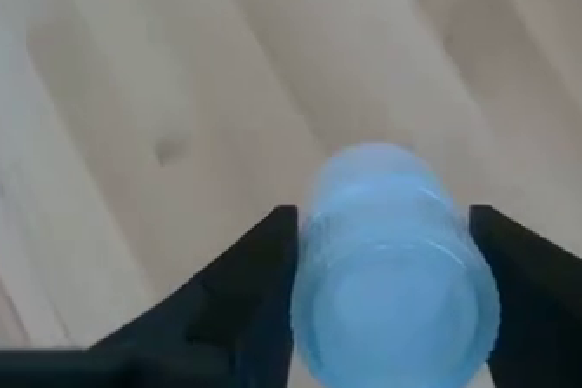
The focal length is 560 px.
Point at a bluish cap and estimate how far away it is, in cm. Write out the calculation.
Location: (395, 291)
Edge pixels: (297, 267), (497, 292)
Size in pixels = sqrt((497 - 297)^2 + (292 - 267)^2) = 202 px
True size: about 2.9 cm
Depth = focal length * true size / size in pixels = 560 * 2.9 / 202 = 8.0 cm
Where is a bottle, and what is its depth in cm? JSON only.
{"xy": [308, 279], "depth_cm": 8.2}
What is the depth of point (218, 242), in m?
0.35
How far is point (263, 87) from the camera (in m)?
0.35
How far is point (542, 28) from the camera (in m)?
0.32
